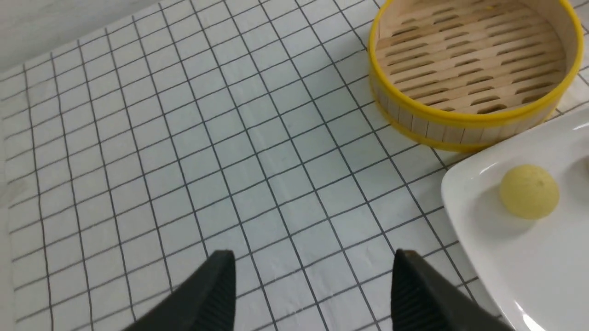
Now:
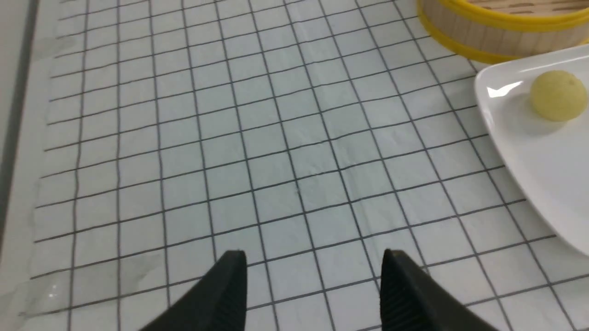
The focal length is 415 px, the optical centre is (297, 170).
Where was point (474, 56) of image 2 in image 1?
[437, 146]
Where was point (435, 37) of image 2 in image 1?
[395, 126]
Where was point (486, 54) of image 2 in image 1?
[449, 144]
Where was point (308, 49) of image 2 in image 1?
[267, 159]
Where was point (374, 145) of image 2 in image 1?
[348, 268]
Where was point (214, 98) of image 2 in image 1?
[181, 232]
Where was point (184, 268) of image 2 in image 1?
out of view
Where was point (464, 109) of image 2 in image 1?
[434, 212]
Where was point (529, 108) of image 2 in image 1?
[501, 205]
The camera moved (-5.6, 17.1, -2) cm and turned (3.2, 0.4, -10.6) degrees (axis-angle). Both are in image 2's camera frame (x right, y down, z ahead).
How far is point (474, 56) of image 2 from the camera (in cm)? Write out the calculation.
In image 1: (437, 146)
Lens distortion: small
With the camera's turn undone = (437, 146) rotated by (-3.2, -0.4, 10.6) degrees = (434, 195)
Disparity in y = 195 - 56 = 139 px
Pixels from centre = 195 - 170 = 25 px
Depth = (focal length * move down - pixels from centre * move ahead) / disparity = (415 * 17.1 - 25 * (-2)) / 139 = (7096.5 - (-50)) / 139 = 7146.5 / 139 = 51.4 cm
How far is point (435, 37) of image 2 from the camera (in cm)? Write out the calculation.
In image 1: (395, 126)
Lens distortion: small
With the camera's turn undone = (395, 126) rotated by (-3.2, -0.4, 10.6) degrees = (396, 168)
Disparity in y = 168 - 37 = 131 px
Pixels from centre = 168 - 170 = -2 px
Depth = (focal length * move down - pixels from centre * move ahead) / disparity = (415 * 17.1 - (-2) * (-2)) / 131 = (7096.5 - 4) / 131 = 7092.5 / 131 = 54.1 cm
